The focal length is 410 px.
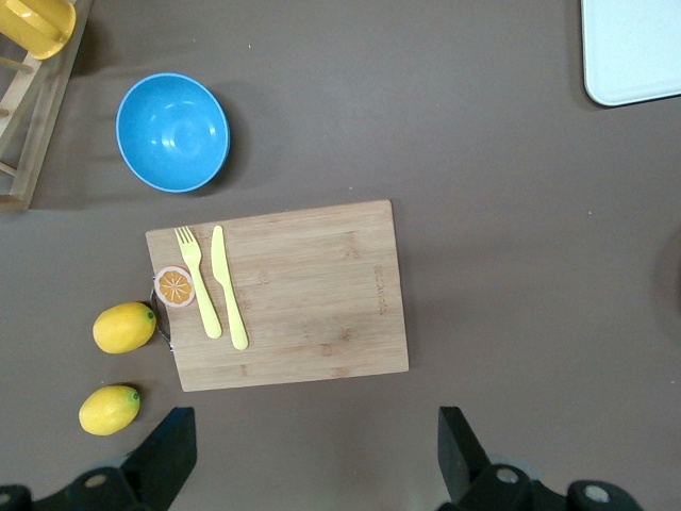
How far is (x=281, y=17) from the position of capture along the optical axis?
497mm

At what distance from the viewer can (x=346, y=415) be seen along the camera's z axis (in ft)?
1.986

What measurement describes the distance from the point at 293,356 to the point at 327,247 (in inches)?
6.42

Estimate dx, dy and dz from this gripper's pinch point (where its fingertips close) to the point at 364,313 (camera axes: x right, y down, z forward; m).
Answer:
(0.038, 0.010, 0.397)

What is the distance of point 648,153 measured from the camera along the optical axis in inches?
19.88

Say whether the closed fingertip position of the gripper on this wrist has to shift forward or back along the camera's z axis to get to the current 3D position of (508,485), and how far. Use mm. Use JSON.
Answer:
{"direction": "back", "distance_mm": 65}

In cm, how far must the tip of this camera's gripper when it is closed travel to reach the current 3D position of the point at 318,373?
43.0

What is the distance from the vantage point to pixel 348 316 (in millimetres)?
563

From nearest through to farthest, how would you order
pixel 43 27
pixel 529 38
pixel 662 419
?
pixel 43 27
pixel 529 38
pixel 662 419

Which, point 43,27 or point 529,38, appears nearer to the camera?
point 43,27

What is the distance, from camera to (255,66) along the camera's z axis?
1.675 ft

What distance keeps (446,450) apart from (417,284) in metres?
0.426

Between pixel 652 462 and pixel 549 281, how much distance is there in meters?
0.318

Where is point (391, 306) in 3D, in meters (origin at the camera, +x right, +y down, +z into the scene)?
(0.063, 0.062, 0.557)

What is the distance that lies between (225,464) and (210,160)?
0.459 metres

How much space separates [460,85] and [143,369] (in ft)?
1.934

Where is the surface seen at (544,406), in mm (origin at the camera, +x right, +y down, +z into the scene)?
(285, 208, 583)

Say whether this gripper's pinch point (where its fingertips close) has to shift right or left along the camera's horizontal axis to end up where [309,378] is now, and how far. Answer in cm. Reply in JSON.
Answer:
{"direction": "left", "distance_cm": 3.9}

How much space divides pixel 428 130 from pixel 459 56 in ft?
0.301

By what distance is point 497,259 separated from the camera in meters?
0.544

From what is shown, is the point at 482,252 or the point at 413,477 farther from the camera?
the point at 413,477

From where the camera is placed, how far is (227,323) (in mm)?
573

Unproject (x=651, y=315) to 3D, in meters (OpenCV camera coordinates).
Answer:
(0.412, 0.074, 0.547)

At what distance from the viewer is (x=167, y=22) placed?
506 mm

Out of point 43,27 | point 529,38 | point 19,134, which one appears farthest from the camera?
point 19,134

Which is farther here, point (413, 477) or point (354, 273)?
point (413, 477)

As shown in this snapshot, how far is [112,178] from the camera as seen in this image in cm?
55.1
